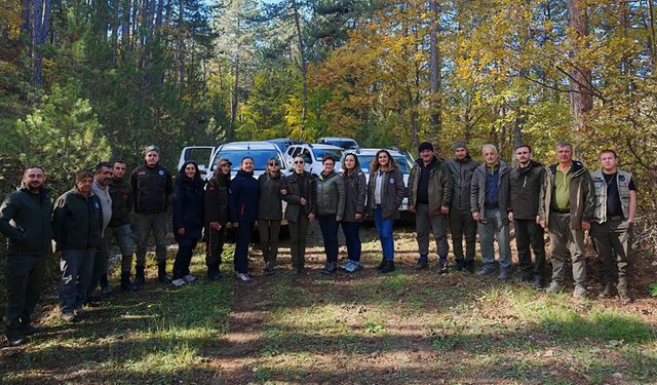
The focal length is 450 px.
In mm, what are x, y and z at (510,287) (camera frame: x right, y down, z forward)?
(2371, 1242, 5879)

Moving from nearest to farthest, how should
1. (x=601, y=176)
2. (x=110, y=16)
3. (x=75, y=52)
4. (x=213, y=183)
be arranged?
(x=601, y=176) → (x=213, y=183) → (x=75, y=52) → (x=110, y=16)

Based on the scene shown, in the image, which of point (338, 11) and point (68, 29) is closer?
point (68, 29)

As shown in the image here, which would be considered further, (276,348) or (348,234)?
(348,234)

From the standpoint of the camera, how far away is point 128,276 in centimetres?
656

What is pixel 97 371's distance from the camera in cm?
417

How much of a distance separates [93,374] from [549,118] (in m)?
10.9

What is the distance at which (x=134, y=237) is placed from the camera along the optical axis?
6.53 metres

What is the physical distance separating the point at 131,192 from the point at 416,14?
1357 cm

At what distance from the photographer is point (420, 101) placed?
18016mm

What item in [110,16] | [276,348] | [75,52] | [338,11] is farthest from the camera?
[338,11]

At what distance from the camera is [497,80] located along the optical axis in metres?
8.09

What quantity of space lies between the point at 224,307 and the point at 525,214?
4129mm

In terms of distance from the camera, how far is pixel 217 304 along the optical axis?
19.2 feet

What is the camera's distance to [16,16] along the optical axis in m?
19.6

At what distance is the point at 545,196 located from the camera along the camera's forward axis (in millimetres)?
5809

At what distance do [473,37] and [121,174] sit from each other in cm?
620

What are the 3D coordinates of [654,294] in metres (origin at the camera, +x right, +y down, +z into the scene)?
(3.92, 1.22, 5.43)

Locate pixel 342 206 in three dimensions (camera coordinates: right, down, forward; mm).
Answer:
(212, 219, 6898)

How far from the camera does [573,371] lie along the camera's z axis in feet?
12.6

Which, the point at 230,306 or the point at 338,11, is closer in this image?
the point at 230,306

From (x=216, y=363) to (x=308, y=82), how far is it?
948 inches

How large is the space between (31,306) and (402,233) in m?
7.13
